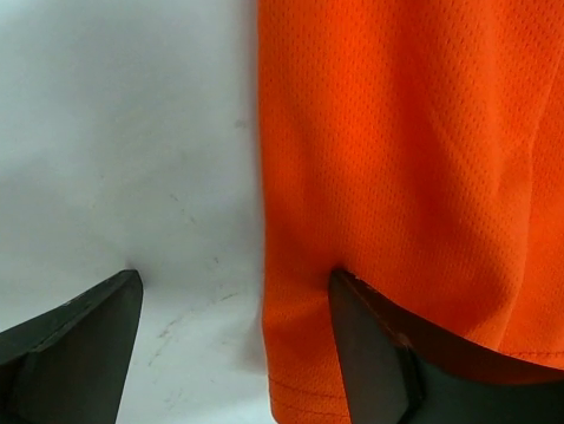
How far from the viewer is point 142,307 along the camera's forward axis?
15.6cm

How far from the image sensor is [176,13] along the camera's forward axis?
0.354ft

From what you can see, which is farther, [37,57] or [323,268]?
[323,268]

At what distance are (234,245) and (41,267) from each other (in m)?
0.063

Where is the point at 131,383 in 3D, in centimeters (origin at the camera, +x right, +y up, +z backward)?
(-6.0, -6.8, -17.7)

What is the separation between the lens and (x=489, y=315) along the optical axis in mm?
149

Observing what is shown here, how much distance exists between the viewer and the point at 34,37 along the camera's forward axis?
10.7 cm

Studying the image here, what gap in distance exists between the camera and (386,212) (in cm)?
13.8

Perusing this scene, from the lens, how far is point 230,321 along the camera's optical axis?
16.3cm

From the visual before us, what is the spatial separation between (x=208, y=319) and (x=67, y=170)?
7.0 centimetres

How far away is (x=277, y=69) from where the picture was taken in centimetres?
11.5

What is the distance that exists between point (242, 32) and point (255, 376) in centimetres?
12.8

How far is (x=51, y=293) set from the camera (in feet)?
0.488

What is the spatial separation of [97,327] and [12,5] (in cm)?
7.8

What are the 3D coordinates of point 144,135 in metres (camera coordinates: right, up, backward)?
(-0.037, 0.021, -0.123)

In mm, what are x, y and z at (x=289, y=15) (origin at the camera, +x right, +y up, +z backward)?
(2, 45, -107)

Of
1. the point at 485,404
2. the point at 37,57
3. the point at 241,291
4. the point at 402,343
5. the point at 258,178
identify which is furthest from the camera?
the point at 241,291

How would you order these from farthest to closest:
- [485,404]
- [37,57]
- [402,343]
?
1. [37,57]
2. [402,343]
3. [485,404]

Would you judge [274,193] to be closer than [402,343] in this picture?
No

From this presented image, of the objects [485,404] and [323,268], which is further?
[323,268]

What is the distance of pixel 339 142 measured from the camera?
4.88 inches

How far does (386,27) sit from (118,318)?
0.332ft

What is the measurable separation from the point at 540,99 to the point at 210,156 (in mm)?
88
